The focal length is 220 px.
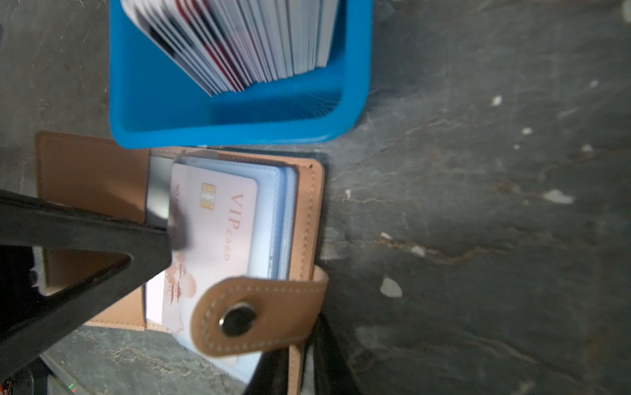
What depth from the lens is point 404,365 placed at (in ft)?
0.275

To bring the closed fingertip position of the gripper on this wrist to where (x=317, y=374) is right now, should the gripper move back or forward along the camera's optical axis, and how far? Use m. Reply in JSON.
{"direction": "back", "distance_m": 0.024}

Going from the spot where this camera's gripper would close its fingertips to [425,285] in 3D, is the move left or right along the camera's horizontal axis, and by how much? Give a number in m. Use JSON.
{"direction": "right", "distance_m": 0.044}

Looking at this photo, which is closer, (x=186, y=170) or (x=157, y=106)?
(x=157, y=106)

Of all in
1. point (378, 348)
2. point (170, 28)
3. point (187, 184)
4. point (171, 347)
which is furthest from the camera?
point (171, 347)

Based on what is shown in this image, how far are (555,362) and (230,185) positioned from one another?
0.126 m

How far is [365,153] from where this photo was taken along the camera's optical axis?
0.087 metres

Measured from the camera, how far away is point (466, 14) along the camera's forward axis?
72mm

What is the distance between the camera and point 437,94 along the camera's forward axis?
76mm

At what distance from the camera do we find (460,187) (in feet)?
0.245

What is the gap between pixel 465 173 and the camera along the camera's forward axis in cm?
7.4

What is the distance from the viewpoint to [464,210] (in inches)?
2.94

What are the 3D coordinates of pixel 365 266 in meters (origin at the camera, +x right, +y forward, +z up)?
(0.025, 0.088, -0.026)

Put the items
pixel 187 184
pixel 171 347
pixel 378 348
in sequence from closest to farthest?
pixel 378 348, pixel 187 184, pixel 171 347

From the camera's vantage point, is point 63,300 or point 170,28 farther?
point 63,300

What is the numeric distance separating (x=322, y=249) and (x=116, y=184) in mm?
113

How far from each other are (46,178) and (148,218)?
0.051m

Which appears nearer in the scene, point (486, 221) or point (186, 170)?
point (486, 221)

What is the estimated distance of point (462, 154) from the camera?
7.4cm

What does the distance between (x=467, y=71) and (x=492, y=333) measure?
8.1cm

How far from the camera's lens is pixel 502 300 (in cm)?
7.1

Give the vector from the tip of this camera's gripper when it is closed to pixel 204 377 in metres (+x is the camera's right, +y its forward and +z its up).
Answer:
(-0.059, 0.034, -0.047)

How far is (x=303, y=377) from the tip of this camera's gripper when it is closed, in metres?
0.026

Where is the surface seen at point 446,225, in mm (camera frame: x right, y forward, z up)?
(50, 77, -9)

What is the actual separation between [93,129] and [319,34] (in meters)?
0.196

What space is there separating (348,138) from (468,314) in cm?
7.2

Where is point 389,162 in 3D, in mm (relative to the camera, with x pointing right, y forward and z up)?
(33, 84, 13)
